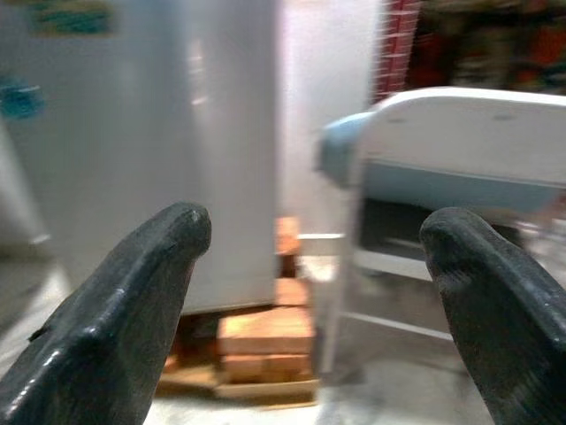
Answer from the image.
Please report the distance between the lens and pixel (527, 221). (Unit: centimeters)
73.6
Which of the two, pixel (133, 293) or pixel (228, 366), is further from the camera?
pixel (228, 366)
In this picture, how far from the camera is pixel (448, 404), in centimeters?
87.0
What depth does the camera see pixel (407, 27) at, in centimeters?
90.1
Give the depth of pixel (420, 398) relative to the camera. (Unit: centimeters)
88.2
